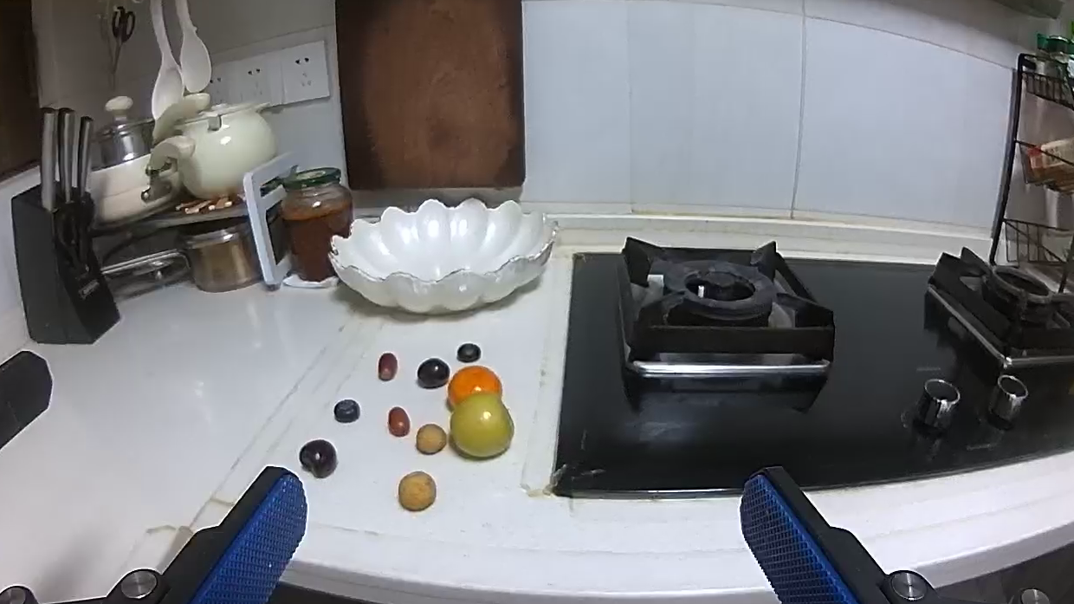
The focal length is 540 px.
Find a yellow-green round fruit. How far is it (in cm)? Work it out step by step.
Pixel: (479, 428)
Edges: (482, 392), (482, 457)
Apparent size = 457 - 392 = 65 px
True size: about 4.7 cm
Distance = focal length * true size / apparent size = 540 * 4.7 / 65 = 39.0 cm
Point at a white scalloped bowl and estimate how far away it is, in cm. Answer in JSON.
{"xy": [430, 260], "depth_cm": 72.9}
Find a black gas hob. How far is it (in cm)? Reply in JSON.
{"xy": [840, 425], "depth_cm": 38.4}
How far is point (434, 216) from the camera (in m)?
0.766
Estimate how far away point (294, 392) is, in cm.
47.5
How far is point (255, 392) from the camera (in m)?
0.475
